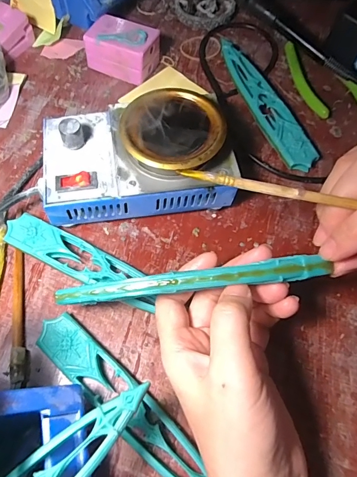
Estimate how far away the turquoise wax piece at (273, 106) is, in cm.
34.5
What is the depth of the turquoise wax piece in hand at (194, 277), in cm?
21.5
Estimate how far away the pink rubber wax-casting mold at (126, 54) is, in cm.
36.8
